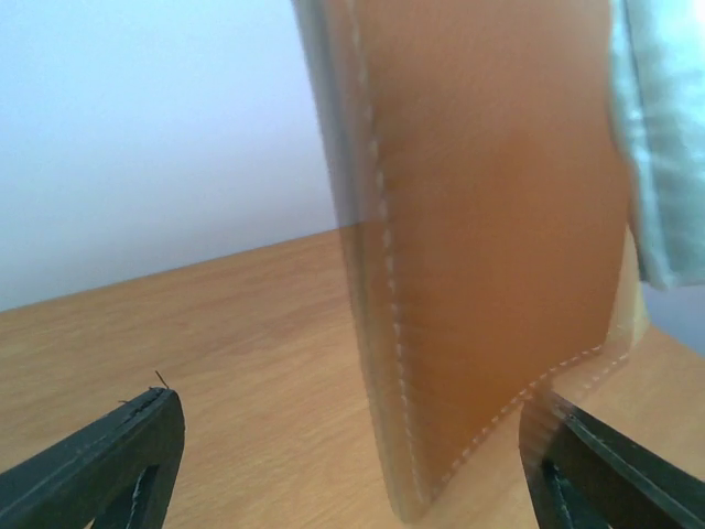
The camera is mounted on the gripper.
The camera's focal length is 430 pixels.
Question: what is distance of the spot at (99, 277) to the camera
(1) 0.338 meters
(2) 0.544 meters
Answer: 2

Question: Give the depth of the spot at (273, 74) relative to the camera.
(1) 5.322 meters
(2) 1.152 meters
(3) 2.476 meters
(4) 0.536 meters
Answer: 4

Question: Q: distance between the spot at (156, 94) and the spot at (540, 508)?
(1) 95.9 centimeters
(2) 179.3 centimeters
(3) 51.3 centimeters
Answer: 3

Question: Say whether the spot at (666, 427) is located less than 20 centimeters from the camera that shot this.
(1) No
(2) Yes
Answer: 1

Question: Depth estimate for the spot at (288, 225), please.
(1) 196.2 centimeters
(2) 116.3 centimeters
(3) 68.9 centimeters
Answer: 3

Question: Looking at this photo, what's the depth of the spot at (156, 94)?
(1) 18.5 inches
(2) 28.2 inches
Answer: 1

